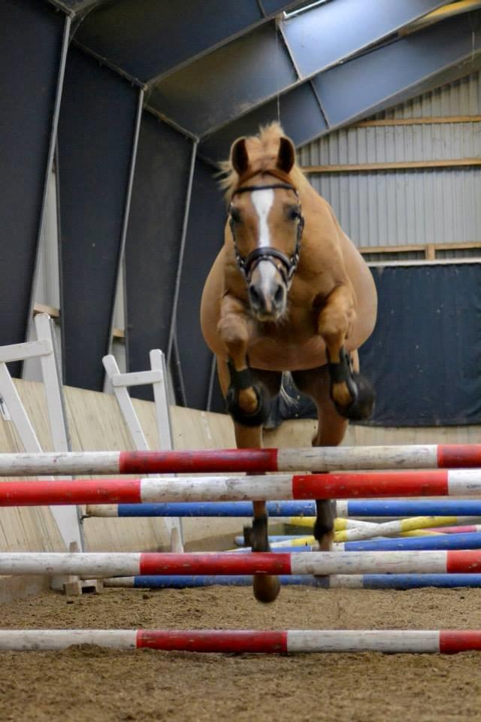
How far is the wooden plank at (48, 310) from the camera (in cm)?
1979.7
